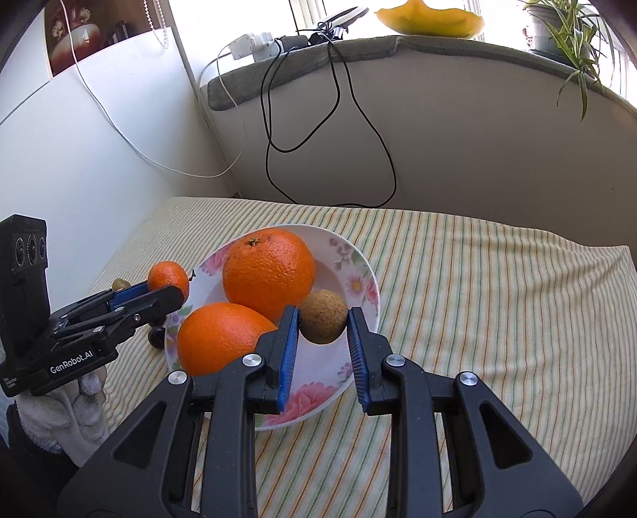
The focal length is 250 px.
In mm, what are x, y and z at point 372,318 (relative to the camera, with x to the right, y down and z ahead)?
(33, 41, 145)

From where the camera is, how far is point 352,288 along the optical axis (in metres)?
0.174

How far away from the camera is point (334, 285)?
0.189m

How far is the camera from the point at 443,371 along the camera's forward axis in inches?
5.33

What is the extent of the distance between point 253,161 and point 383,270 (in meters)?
0.442

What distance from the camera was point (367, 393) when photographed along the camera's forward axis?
67mm

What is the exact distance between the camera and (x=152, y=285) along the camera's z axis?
147 mm

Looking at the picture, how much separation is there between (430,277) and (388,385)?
0.467 feet

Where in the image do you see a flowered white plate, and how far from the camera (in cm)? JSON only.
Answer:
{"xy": [358, 275], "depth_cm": 17.6}

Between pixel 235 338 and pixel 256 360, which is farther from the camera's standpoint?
pixel 235 338

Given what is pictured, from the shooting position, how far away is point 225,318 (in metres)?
0.129

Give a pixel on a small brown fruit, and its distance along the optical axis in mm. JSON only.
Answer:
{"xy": [323, 321], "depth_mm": 106}

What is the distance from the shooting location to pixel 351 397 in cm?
14.0

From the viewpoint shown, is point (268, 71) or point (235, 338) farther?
point (268, 71)

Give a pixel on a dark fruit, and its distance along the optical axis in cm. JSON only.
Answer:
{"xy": [156, 337], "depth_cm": 19.0}

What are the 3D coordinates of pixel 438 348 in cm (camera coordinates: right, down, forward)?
(8.4, 6.8, 14.8)

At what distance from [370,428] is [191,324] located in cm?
13.0

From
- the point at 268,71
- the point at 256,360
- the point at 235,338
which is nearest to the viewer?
the point at 256,360

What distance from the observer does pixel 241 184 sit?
602mm

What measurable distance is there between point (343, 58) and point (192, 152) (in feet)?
1.288
